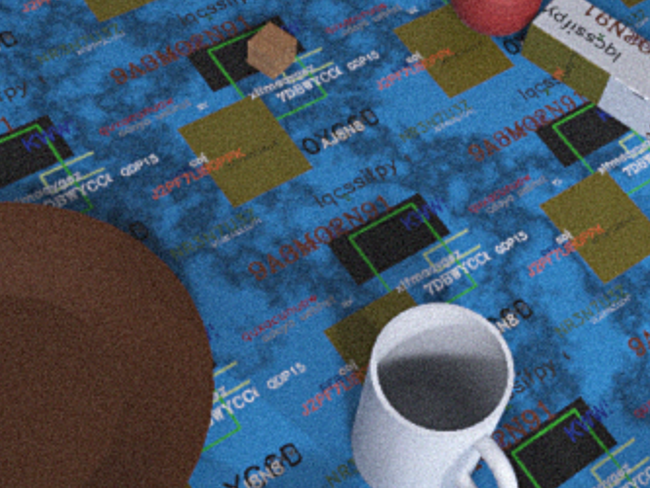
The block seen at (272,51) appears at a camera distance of 33.6 in.
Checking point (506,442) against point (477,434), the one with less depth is point (477,434).
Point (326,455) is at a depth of 29.2 in.
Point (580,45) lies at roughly 33.8 in from the camera.
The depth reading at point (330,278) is 31.5 in.
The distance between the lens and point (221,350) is 30.3 in.
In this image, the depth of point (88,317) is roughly 30.3 in.
